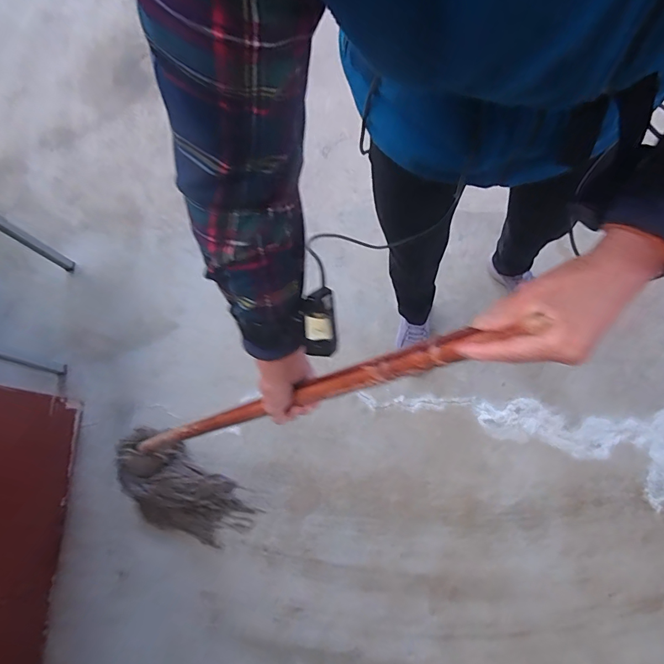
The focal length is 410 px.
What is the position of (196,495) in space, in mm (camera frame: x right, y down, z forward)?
(-334, 412, 1081)

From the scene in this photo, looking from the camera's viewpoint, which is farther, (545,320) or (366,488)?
(366,488)

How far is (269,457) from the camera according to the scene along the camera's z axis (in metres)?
1.128

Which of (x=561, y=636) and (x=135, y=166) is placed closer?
(x=561, y=636)

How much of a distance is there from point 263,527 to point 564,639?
0.744 meters

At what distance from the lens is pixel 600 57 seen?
211 mm

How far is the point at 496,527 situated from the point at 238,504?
64.0cm

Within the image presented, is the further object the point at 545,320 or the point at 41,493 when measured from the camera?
the point at 41,493

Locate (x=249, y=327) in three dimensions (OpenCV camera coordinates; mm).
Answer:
(-82, -5, 437)

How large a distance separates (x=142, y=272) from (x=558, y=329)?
1.368 m

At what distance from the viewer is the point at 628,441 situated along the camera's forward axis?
0.998 meters

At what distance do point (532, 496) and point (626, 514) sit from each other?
8.99 inches

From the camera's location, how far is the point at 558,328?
28.4 centimetres

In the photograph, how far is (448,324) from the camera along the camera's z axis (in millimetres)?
1158

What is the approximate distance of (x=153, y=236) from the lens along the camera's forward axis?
143.1 centimetres

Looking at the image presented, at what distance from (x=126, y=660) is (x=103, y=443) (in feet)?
1.657

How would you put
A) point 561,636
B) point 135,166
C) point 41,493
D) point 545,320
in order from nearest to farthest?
point 545,320 → point 561,636 → point 41,493 → point 135,166

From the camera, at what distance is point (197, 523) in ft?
3.507

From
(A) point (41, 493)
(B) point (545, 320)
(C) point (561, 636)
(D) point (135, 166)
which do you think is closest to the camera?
(B) point (545, 320)

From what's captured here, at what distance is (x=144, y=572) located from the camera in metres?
1.062

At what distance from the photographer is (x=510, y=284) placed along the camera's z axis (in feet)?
3.760

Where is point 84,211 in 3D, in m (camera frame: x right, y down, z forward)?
(-0.820, -0.405, 1.478)

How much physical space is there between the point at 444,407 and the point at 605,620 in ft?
1.946
